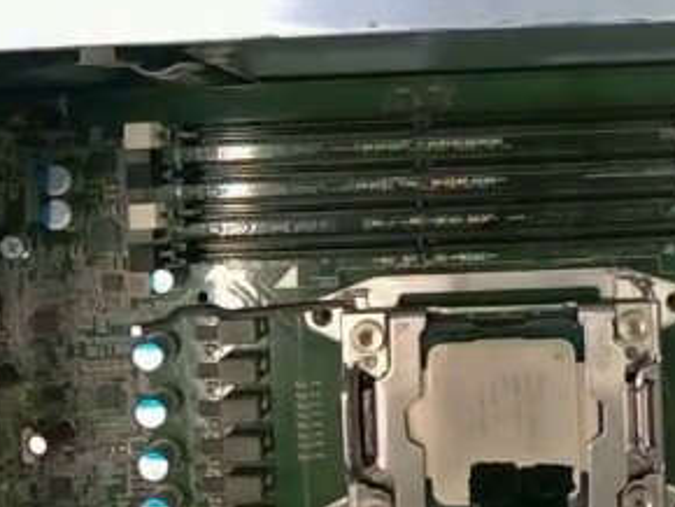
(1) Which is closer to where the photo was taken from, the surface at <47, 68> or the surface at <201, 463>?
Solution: The surface at <47, 68>.
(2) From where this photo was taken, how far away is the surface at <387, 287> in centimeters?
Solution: Roughly 24.7 cm.
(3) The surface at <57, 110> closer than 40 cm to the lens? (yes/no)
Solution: Yes.
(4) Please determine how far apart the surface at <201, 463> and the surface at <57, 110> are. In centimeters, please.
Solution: Roughly 10.2 cm.
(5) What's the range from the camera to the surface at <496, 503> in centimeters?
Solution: Roughly 14.4 cm.
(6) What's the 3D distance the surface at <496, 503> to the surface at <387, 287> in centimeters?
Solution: Roughly 10.8 cm.
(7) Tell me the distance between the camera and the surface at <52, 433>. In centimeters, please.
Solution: Roughly 25.8 cm.
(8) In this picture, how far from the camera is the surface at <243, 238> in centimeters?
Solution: Roughly 25.2 cm.
